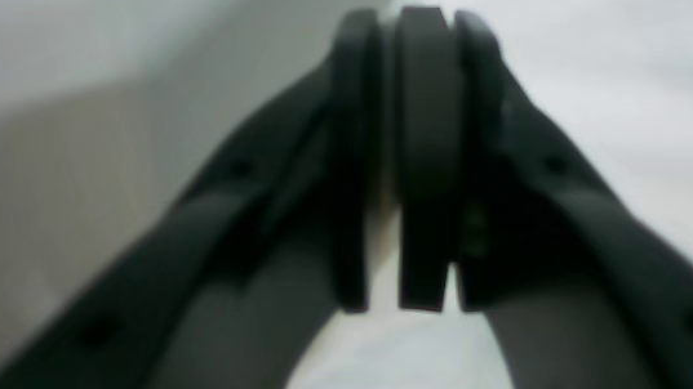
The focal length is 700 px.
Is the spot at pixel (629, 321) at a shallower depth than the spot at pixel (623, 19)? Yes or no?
yes
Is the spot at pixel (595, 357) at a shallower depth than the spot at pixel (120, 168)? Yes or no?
yes
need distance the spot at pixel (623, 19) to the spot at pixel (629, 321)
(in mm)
116 mm
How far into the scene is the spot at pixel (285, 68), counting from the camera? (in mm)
173 mm
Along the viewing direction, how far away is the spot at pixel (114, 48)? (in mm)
180 mm
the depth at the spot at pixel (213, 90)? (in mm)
177 mm
